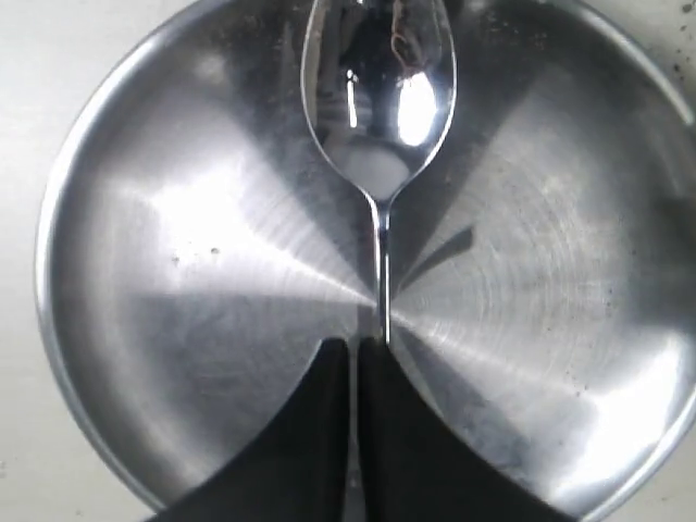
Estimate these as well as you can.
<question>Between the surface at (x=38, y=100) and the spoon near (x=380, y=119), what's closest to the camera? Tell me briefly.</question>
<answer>It looks like the spoon near (x=380, y=119) is nearer.</answer>
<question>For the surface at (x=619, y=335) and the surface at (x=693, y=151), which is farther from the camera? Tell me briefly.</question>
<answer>I think the surface at (x=619, y=335).</answer>
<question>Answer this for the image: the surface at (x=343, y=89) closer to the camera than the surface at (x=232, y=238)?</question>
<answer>Yes</answer>
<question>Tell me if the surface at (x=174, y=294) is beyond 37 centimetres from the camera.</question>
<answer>No</answer>
